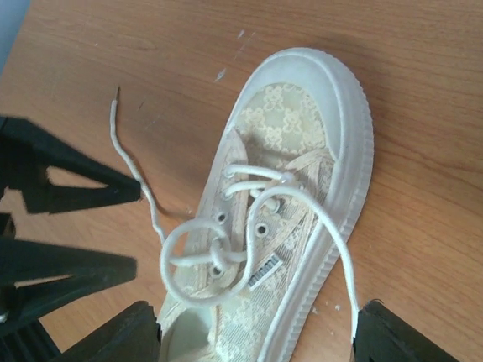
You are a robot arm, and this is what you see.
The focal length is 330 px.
Vertical direction in the photo, the shoe to the ribbed sole: down.
The sideways direction that takes the gripper toward the ribbed sole is right.
